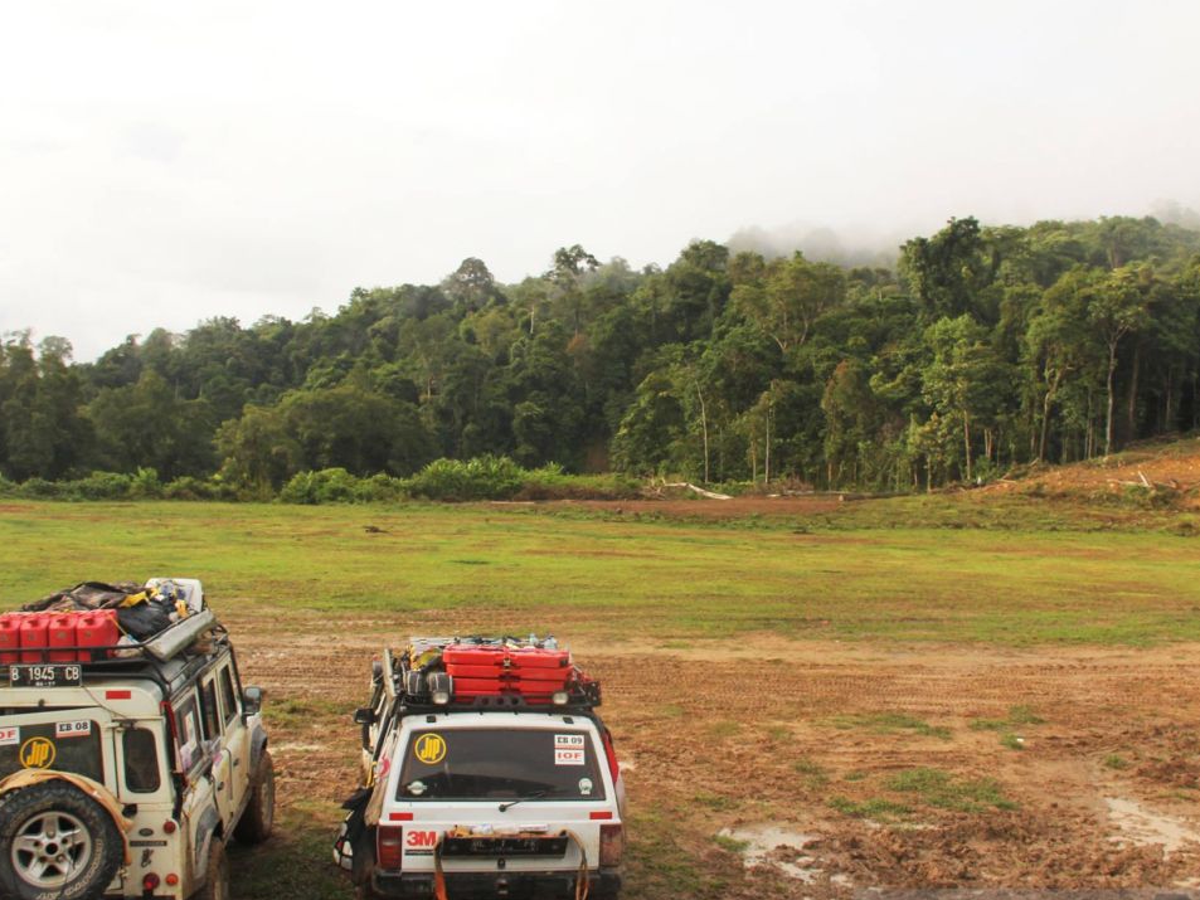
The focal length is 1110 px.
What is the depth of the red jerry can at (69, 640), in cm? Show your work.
Endpoints: (69, 611), (69, 662)
Actual size ≈ 30.6 cm
Size in the image = 662 − 611 = 51 px
Depth = focal length × actual size / size in the image = 1110 × 30.6 / 51 = 666.0 cm
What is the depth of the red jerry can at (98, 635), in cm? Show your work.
Endpoints: (97, 609), (97, 660)
Actual size ≈ 30.3 cm
Size in the image = 660 − 609 = 51 px
Depth = focal length × actual size / size in the image = 1110 × 30.3 / 51 = 659.5 cm
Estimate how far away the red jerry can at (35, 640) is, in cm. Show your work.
Endpoints: (35, 612), (35, 663)
Actual size ≈ 30.4 cm
Size in the image = 663 − 612 = 51 px
Depth = focal length × actual size / size in the image = 1110 × 30.4 / 51 = 661.6 cm
